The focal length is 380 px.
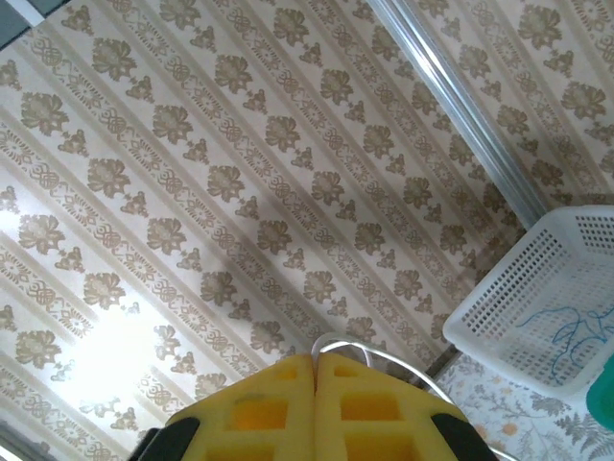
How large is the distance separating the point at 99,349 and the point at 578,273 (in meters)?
0.89

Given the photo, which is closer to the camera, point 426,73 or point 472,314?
point 472,314

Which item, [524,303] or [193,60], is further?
[524,303]

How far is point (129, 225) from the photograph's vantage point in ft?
2.13

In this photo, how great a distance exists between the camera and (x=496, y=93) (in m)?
0.70

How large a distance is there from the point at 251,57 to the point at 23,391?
700 millimetres

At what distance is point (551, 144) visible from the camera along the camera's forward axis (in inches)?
26.95

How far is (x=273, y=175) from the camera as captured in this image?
70.6cm

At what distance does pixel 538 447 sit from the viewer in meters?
0.52

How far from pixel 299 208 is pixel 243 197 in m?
0.11

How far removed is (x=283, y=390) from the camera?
73 millimetres

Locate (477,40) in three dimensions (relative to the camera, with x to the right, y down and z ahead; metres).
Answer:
(0.292, -0.330, 0.646)

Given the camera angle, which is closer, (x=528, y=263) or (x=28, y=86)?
(x=28, y=86)

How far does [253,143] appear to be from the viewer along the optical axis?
2.268ft

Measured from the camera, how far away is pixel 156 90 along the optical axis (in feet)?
2.10

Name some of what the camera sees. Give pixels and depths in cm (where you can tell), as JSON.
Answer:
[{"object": "grey metal post", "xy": [460, 106], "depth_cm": 76.2}, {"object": "cable", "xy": [336, 342]}]

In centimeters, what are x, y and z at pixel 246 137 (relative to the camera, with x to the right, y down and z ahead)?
(-11.7, -16.9, 68.7)

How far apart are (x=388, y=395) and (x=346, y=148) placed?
2.284 ft
